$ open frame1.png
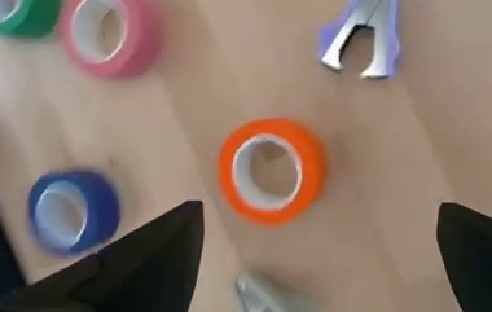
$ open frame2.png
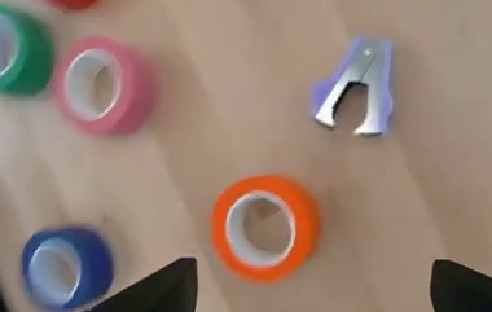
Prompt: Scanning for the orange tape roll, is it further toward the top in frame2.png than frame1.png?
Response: No.

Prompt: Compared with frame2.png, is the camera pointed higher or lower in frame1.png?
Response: Lower.

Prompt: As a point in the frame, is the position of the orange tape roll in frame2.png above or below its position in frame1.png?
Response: Below.

